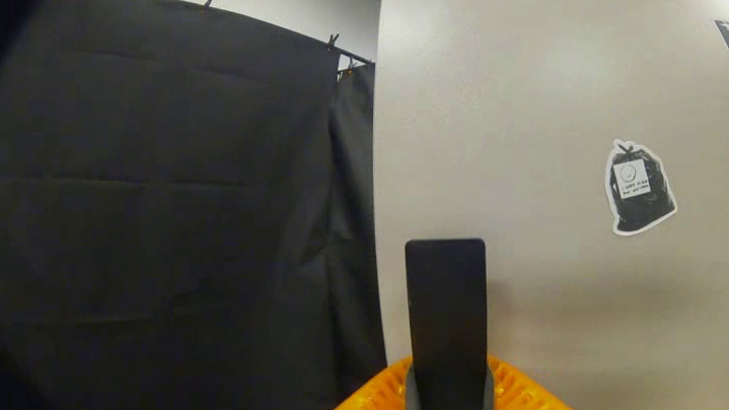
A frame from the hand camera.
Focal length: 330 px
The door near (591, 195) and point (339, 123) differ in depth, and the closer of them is the door near (591, 195).
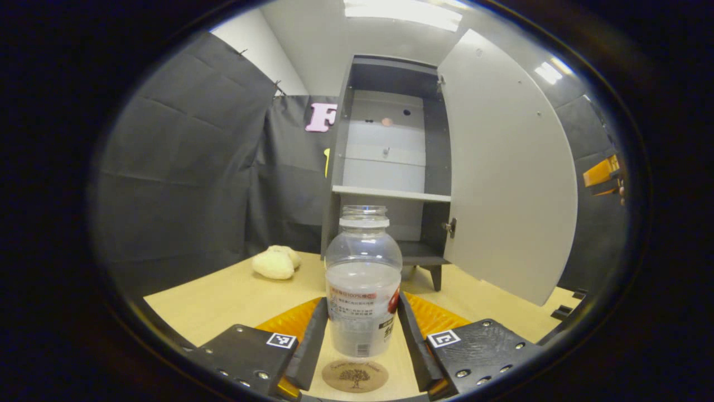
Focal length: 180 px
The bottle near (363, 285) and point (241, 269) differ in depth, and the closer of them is the bottle near (363, 285).
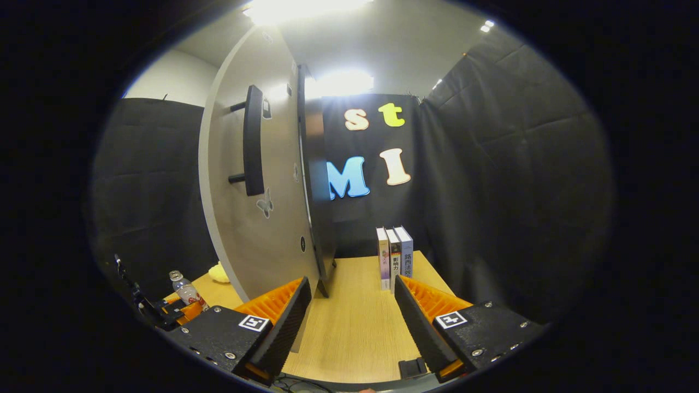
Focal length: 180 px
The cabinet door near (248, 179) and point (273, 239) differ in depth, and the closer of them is the cabinet door near (248, 179).
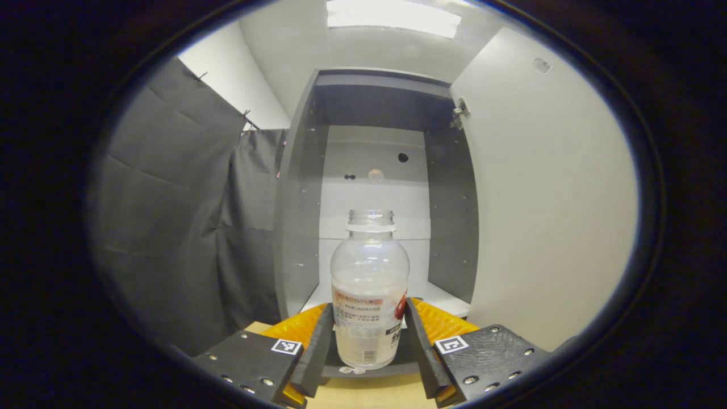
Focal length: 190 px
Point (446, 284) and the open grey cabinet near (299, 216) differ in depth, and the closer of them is the open grey cabinet near (299, 216).
